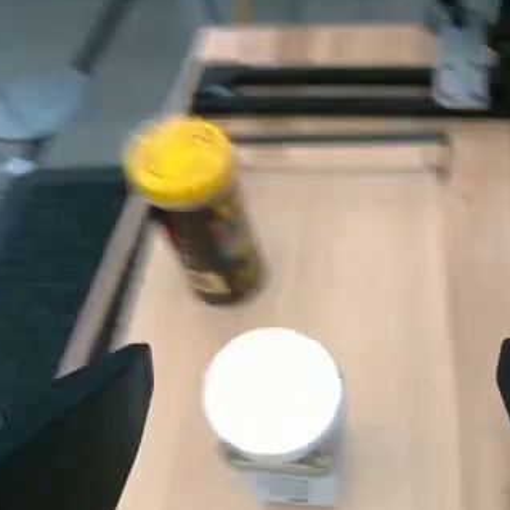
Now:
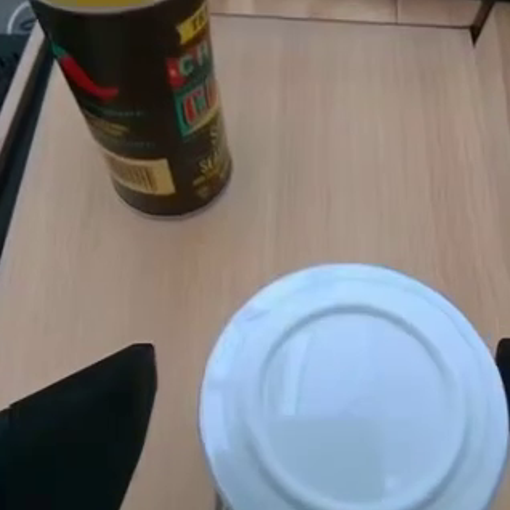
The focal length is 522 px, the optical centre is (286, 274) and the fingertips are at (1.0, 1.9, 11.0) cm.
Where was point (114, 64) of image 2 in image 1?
[186, 231]
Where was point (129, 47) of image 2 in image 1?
[192, 224]
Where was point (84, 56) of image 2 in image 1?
[170, 227]
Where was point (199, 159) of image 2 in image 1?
[240, 271]
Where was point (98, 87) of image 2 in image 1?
[178, 238]
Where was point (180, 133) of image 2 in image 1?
[226, 260]
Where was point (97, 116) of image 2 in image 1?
[179, 252]
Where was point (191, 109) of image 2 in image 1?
[231, 246]
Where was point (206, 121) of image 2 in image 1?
[242, 250]
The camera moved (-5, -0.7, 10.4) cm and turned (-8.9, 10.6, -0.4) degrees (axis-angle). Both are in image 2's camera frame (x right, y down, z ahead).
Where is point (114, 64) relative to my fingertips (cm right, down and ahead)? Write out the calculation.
Same point in image 1: (186, 231)
Lens distortion: small
Without the rotation = (186, 231) rotated by (8.9, -10.6, 0.4) degrees = (77, 141)
Shift in y = 141 − 64 = 77 px
Pixels from centre = 141 − 274 = -133 px
Depth = (focal length × move down − pixels from centre × move ahead) / shift = (522 × (-0.7) − (-133) × 10.4) / 77 = (-365.4 − (-1383.2)) / 77 = 1017.8 / 77 = 13.2 cm
Right of the camera = (x − centre x) × depth / focal length = (114 − 286) × 13.2 / 522 = -4.3 cm
Down from the camera = (y − centre y) × depth / focal length = (64 − 274) × 13.2 / 522 = -5.3 cm
Offset = (right, down, depth) − fingertips = (-4.3, -5.3, 13.2) − (1.0, 1.9, 11.0) = (-5.3, -7.2, 2.2) cm
Between the fingers? no
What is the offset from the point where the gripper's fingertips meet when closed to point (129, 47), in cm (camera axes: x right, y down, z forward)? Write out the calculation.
Same point in image 1: (192, 224)
Lens distortion: small
Without the rotation = (192, 224) rotated by (8.9, -10.6, 0.4) degrees = (84, 134)
Shift in y = 134 − 47 = 87 px
Pixels from centre = 134 − 274 = -140 px
Depth = (focal length × move down − pixels from centre × move ahead) / shift = (522 × (-0.7) − (-140) × 10.4) / 87 = (-365.4 − (-1456)) / 87 = 1090.6 / 87 = 12.5 cm
Right of the camera = (x − centre x) × depth / focal length = (129 − 286) × 12.5 / 522 = -3.8 cm
Down from the camera = (y − centre y) × depth / focal length = (47 − 274) × 12.5 / 522 = -5.4 cm
Offset = (right, down, depth) − fingertips = (-3.8, -5.4, 12.5) − (1.0, 1.9, 11.0) = (-4.8, -7.3, 1.5) cm
Between the fingers? no
